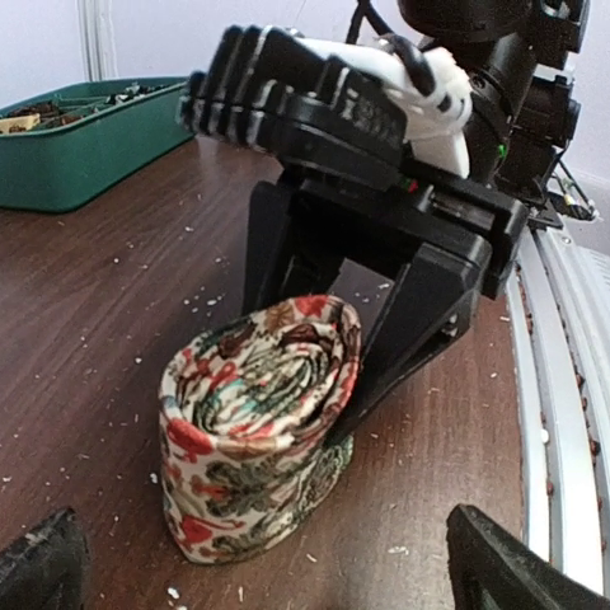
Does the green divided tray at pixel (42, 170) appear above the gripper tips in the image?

Yes.

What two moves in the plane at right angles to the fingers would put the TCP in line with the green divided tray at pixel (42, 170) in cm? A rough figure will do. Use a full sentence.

The lateral and vertical move bringing the gripper in line with the green divided tray is 20cm to the left and 7cm up.

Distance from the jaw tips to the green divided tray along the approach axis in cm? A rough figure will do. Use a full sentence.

Along where the gripper points, the separation between its tips and the green divided tray is 29cm.

